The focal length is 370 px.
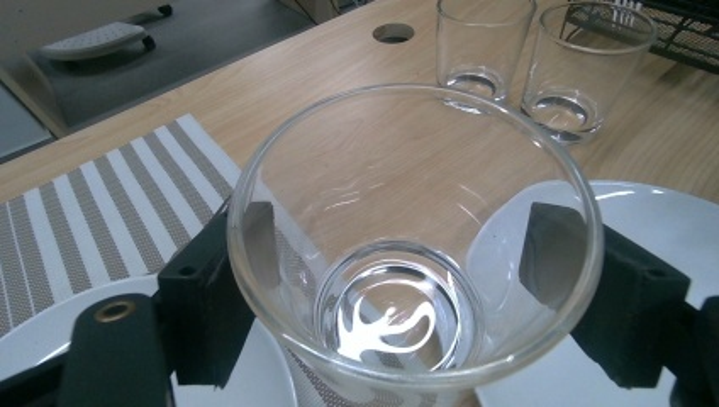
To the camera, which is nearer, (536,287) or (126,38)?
(536,287)

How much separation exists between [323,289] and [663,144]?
307mm

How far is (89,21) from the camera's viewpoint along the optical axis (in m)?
1.137

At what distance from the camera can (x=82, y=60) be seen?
1657 millimetres

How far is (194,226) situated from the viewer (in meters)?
0.271

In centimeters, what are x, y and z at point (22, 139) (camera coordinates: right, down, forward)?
(-109.3, -20.5, 118.0)

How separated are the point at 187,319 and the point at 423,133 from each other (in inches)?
3.00

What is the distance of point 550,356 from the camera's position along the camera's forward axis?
190 millimetres

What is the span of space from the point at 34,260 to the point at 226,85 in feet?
0.744

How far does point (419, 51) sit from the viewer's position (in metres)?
0.401

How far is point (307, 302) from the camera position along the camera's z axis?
0.123 metres

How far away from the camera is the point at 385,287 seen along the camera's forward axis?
0.138 m

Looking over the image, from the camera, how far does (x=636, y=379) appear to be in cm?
7.0

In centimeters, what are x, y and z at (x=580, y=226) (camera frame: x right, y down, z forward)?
(4.5, 0.5, 7.4)

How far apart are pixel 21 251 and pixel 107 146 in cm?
11.3

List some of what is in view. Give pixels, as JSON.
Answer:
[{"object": "clear glass tumbler", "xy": [416, 255]}]

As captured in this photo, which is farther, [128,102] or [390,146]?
[128,102]

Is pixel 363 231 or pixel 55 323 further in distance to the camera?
pixel 55 323
